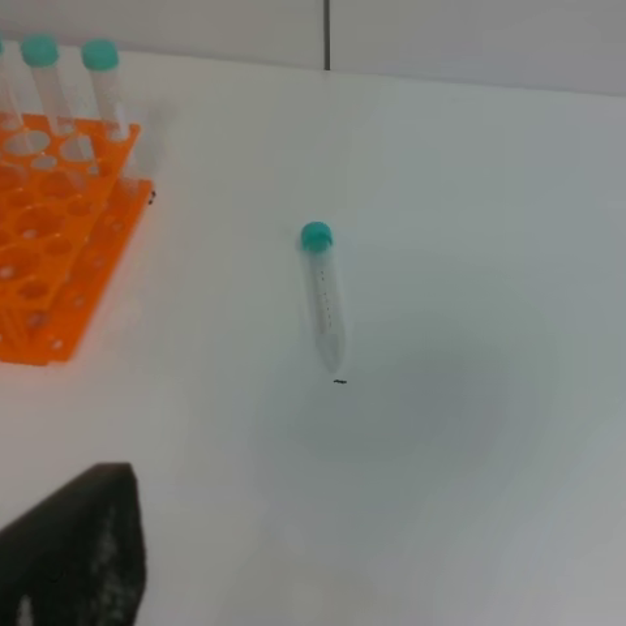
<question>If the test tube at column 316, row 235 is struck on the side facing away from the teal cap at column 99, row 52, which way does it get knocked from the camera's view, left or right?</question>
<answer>Left</answer>
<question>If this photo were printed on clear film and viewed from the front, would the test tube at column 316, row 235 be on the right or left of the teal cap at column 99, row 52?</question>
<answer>Right</answer>
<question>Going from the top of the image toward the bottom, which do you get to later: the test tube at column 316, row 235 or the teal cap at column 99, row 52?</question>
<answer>The test tube</answer>
